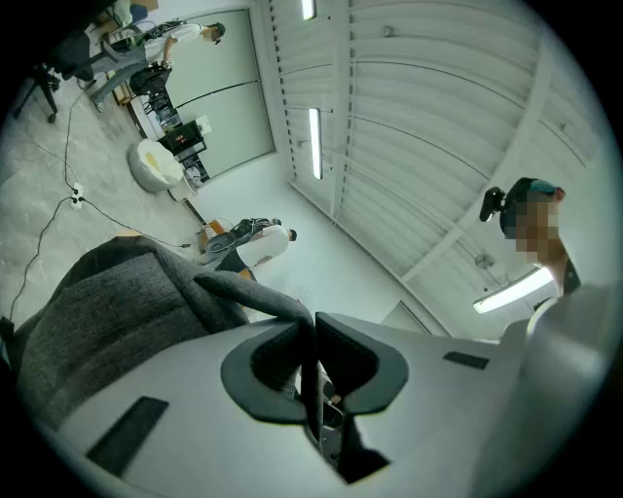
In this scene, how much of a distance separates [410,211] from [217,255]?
2.727 m

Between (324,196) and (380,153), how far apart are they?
5.627 ft

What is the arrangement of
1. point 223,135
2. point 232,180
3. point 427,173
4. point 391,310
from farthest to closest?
1. point 232,180
2. point 223,135
3. point 391,310
4. point 427,173

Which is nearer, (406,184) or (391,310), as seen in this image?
(406,184)

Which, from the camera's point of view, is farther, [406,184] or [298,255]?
[298,255]

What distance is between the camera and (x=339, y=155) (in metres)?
1.920

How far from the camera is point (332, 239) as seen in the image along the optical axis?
2818 millimetres

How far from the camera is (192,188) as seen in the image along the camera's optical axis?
229.2 cm

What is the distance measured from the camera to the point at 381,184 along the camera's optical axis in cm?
178.8

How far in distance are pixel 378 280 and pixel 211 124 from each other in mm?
4218

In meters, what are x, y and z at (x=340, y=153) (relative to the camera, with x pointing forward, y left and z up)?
(1.908, -0.452, 1.330)

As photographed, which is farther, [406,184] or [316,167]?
[316,167]

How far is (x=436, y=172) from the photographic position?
109.6cm

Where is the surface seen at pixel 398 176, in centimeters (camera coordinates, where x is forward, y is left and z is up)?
(150.0, -106.7, 81.2)

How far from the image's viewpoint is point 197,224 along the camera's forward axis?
2.777m

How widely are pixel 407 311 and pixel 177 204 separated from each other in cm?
447.7

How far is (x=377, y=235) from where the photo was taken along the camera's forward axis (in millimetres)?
2396

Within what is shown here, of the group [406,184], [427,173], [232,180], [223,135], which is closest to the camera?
[427,173]

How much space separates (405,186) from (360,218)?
1.096 meters

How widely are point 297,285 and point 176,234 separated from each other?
2.019 m

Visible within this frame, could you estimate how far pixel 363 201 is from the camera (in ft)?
7.400

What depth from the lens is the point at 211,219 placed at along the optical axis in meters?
3.222

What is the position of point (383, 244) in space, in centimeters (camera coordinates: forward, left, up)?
(237.5, -127.6, -0.3)
